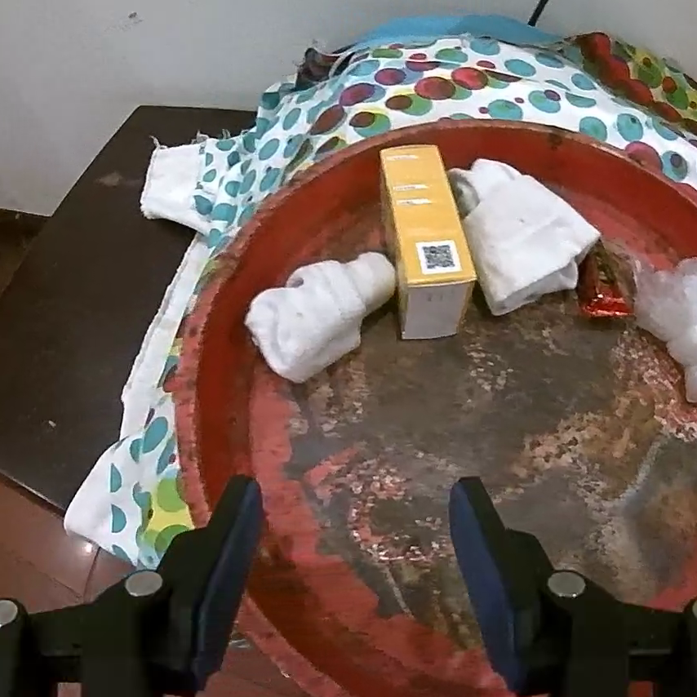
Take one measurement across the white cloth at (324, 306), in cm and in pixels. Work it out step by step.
Actual span ≈ 4.5 cm
Endpoints: (299, 267), (352, 350)
Span in the image = sqrt((352 - 299)^2 + (350 - 267)^2) = 98 px
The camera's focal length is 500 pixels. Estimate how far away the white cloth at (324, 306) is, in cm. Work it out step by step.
Depth = focal length * actual span / span in the image = 500 * 4.5 / 98 = 23.0 cm
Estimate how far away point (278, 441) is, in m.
0.229
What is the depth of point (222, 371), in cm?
22.5
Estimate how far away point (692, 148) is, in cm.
29.2
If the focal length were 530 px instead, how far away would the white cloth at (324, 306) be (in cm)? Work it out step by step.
Depth = focal length * actual span / span in the image = 530 * 4.5 / 98 = 24.3 cm
